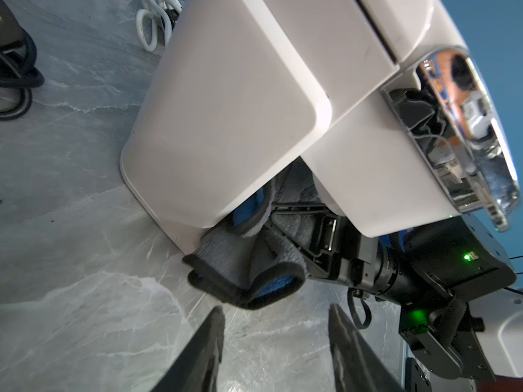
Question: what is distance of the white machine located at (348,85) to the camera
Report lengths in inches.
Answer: 3.9 in

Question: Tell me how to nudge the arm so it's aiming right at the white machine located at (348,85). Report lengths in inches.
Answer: right by 1.2 in, up by 3.3 in

